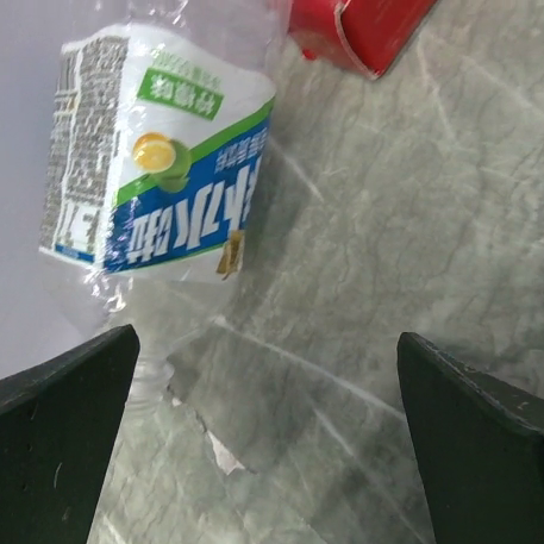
[request] How far apart sideways are the gripper tips and the bottle at pixel <164, 93>, and in what direction?
1. 3 centimetres right
2. 3 centimetres left
[reply] 2
[request] Along the gripper's axis, how far is the red box at pixel <361, 35> ahead of the jaws?
1. 10 centimetres
2. 38 centimetres
3. 19 centimetres
[reply] 1
[request] Is the red box at pixel <361, 35> left or right of the robot hand?
1. left
2. right
[reply] 2
[request] By how much should the gripper move forward to bring its tips level with the bottle at pixel <164, 93>?
1. 4 centimetres
2. 16 centimetres
3. 8 centimetres
[reply] 1
